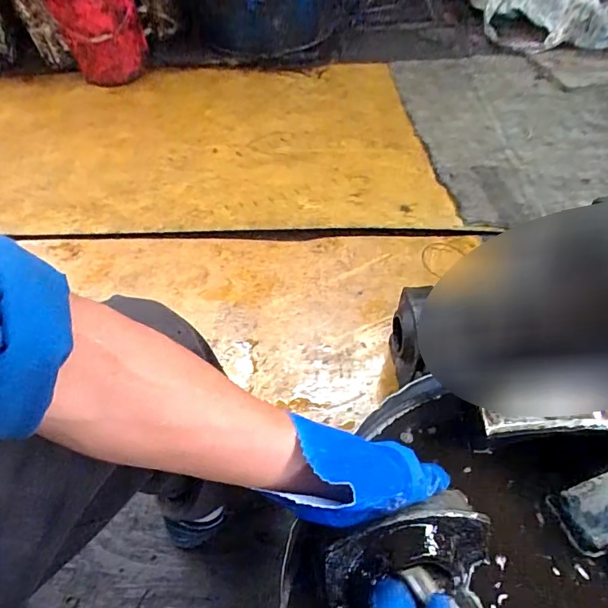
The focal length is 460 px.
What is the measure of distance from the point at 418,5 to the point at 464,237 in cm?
134.4

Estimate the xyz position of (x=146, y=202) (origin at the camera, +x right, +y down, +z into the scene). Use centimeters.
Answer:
(-45.4, -27.4, 135.9)

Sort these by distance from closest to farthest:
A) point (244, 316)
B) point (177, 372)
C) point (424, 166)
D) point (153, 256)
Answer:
point (177, 372), point (244, 316), point (153, 256), point (424, 166)

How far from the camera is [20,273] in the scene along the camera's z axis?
271 millimetres

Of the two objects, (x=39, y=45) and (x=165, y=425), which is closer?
(x=165, y=425)

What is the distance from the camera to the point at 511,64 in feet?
6.394

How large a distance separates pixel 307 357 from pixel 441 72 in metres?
1.345

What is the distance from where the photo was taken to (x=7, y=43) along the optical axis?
1859mm

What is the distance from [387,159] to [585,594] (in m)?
1.361

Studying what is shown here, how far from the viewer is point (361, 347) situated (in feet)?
3.427

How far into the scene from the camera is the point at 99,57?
1673 mm

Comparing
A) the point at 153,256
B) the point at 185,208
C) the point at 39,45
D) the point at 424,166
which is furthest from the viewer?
the point at 39,45

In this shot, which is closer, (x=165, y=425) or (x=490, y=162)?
(x=165, y=425)

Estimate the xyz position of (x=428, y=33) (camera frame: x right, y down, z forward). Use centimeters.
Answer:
(51.3, -109.4, 214.5)

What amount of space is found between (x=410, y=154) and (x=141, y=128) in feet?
2.848

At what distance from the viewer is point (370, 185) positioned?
141.9 cm

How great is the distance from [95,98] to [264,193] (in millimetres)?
780

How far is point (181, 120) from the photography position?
1635 mm

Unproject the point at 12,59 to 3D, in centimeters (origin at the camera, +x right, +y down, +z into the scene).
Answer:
(-109.4, -88.8, 185.3)

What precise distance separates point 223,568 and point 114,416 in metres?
0.552

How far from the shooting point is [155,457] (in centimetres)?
30.9

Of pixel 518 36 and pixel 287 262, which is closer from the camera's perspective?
pixel 287 262

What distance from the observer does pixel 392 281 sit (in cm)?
117.7
